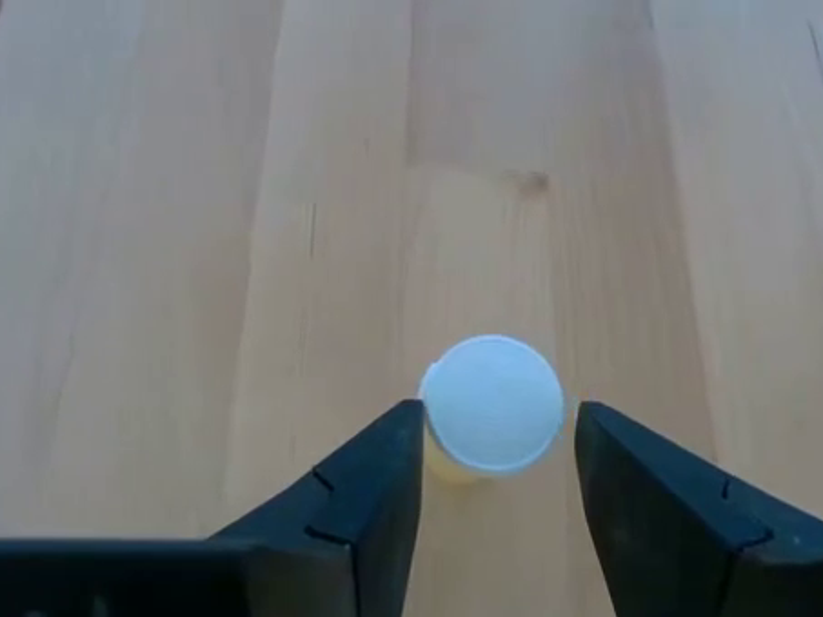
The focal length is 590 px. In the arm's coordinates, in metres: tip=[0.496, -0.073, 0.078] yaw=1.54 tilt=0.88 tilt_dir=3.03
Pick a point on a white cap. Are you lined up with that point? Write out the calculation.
White cap: pixel (489, 387)
Where the gripper would land if lowered straight down: (502, 434)
Gap right in the image: about -0.002 m
Gap up in the image: about 0.009 m
Image right, in the arm's axes = (cos(yaw), sin(yaw)) = (cos(1.54), sin(1.54)) = (0.031, 1.000)
Image up, in the arm's axes = (-sin(yaw), cos(yaw)) = (-1.000, 0.031)
Move = gap right * image right + gap up * image up = -0.002 * (0.031, 1.000) + 0.009 * (-1.000, 0.031) = (-0.009, -0.002) m
New position = tip + move = (0.496, -0.073) + (-0.009, -0.002) = (0.487, -0.075) m
Length of the move = sqrt((-0.009)^2 + (-0.002)^2) = 0.009 m
Lined up (within 0.02 m)? 0.009 < 0.02, so yes
